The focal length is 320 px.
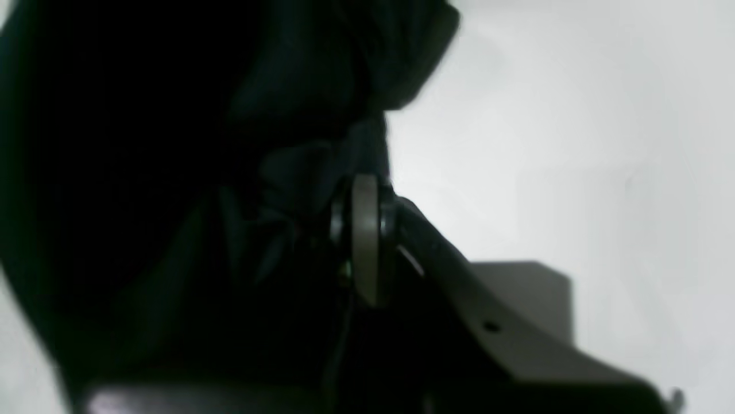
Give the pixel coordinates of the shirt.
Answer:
(172, 172)

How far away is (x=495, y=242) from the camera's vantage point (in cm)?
16.4

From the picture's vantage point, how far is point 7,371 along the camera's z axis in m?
0.18

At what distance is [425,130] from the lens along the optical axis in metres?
0.17

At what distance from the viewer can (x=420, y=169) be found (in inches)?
6.86
